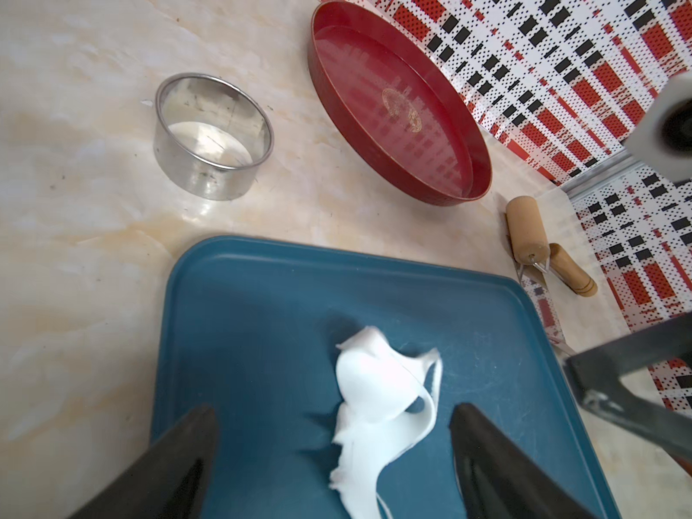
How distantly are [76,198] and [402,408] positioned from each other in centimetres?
21.9

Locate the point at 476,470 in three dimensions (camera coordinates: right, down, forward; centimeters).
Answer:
(3.5, 5.4, 8.2)

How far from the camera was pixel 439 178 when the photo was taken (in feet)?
1.248

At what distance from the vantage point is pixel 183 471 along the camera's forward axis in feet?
0.261

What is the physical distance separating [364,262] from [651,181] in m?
0.767

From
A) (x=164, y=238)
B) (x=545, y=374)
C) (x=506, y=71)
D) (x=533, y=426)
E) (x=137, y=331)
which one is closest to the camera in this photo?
(x=137, y=331)

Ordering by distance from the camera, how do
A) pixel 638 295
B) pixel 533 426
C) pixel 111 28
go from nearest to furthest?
pixel 111 28
pixel 533 426
pixel 638 295

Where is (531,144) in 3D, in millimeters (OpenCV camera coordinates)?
(414, -243, 674)

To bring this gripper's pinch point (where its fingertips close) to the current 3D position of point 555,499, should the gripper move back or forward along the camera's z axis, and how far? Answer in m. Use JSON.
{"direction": "back", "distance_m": 0.035}

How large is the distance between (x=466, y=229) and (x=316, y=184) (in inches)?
8.33

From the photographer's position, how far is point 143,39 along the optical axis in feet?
0.684

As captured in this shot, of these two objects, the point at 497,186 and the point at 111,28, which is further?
the point at 497,186

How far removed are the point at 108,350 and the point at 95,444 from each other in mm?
35

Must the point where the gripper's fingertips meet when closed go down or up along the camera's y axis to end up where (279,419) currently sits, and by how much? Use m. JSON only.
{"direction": "down", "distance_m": 0.031}

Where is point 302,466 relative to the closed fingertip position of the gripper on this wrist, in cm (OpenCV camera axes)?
(-1.8, 5.2, 5.6)

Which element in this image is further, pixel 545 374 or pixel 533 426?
pixel 545 374

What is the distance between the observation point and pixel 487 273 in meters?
0.355

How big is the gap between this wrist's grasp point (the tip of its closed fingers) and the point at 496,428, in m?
0.048

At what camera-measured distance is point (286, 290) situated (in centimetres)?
18.8

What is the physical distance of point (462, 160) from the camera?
0.449m

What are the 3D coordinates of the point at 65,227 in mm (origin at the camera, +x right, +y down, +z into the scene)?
(-139, -15, 136)

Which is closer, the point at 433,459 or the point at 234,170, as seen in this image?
the point at 234,170

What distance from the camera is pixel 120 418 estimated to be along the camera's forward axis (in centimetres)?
12.1

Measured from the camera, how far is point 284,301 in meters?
0.184

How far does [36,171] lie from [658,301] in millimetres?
888

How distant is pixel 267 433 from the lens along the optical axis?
14.8cm

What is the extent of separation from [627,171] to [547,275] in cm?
45.5
